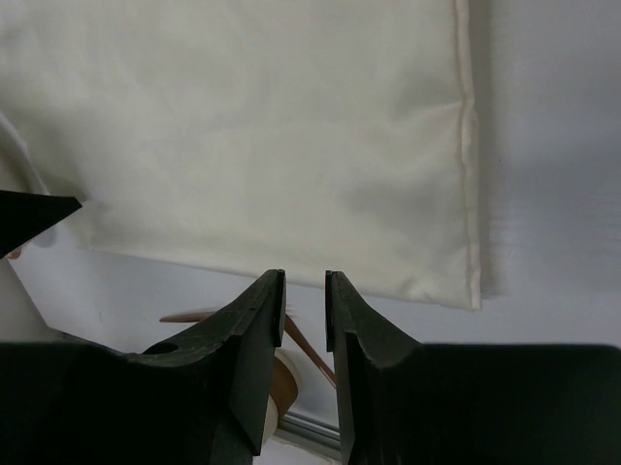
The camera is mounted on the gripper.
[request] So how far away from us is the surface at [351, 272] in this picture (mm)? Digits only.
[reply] 261
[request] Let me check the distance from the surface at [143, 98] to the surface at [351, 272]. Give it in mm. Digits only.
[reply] 210
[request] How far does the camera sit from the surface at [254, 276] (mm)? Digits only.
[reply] 318
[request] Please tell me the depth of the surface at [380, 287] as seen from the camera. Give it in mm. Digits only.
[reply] 252
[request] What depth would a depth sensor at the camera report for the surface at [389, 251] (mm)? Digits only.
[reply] 237
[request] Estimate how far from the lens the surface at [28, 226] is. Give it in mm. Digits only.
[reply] 378
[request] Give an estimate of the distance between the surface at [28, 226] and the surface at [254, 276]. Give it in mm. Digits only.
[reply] 249
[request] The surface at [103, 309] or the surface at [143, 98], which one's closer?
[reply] surface at [143, 98]
